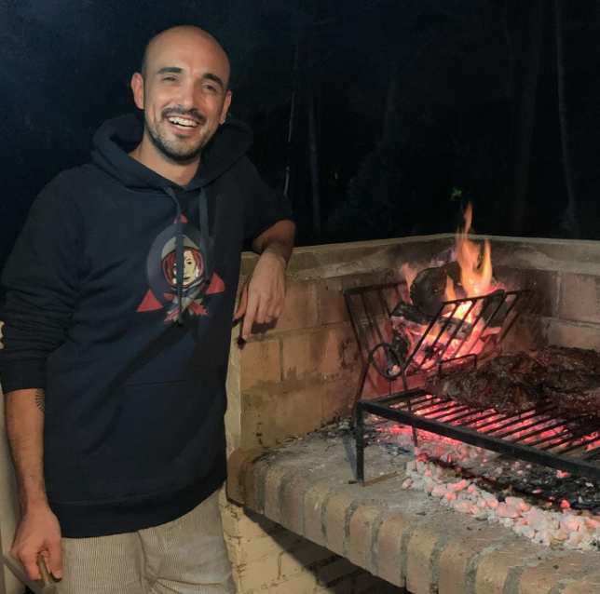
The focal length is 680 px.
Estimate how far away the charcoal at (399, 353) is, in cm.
334.8
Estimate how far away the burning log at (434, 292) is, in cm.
339.7
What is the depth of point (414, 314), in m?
3.355
